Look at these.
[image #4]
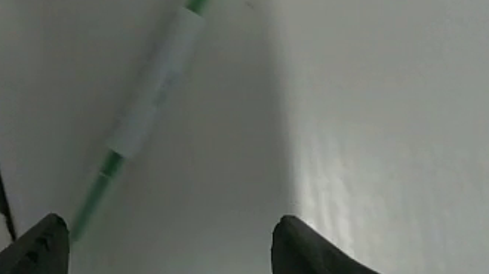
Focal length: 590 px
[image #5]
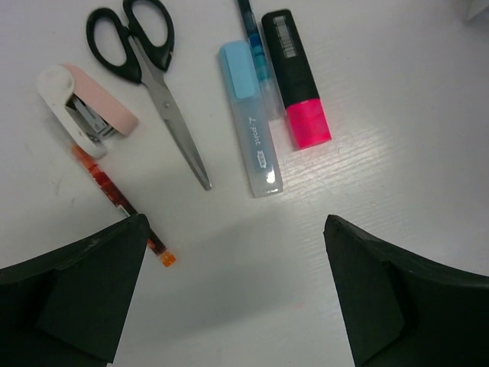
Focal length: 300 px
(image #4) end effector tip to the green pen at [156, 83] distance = 5.4 cm
